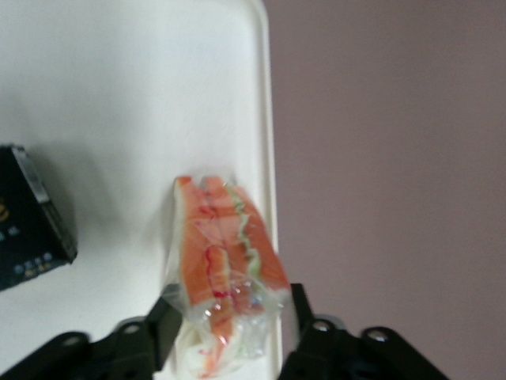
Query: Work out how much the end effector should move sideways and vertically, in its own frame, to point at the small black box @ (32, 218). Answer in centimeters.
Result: Left 10.9 cm and up 3.8 cm
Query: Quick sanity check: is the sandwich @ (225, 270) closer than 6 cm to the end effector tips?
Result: Yes
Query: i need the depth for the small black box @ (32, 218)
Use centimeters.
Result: Roughly 16.0 cm
